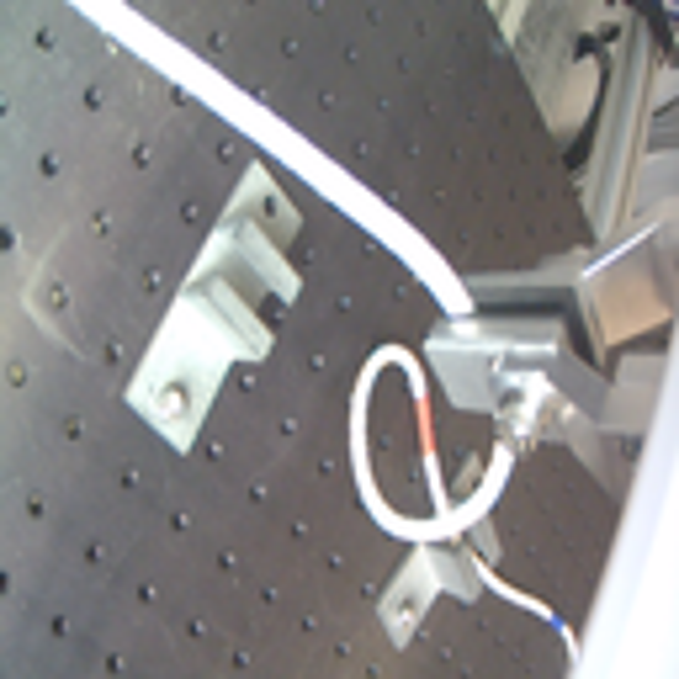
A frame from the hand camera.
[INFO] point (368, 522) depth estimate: 262 mm.
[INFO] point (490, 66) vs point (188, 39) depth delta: 113 mm.
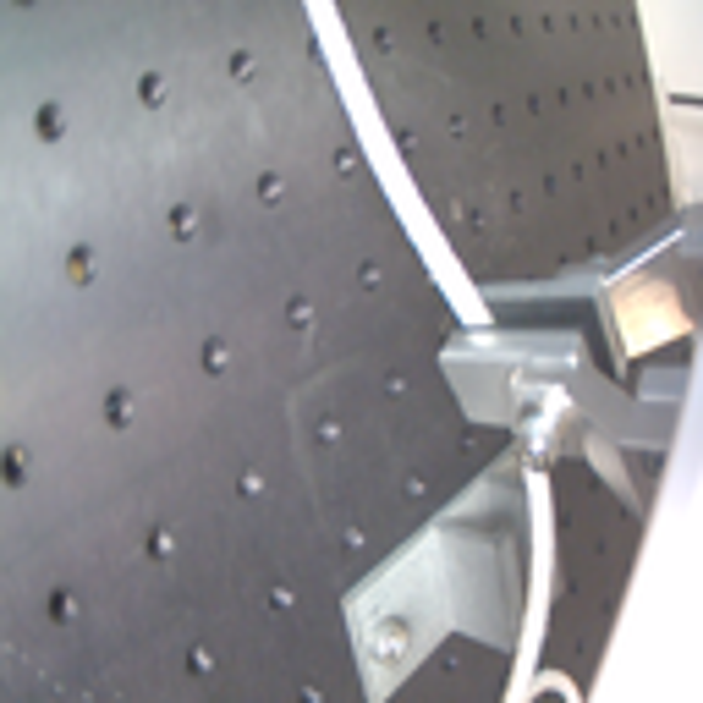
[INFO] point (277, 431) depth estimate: 142 mm.
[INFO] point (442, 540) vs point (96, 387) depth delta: 55 mm.
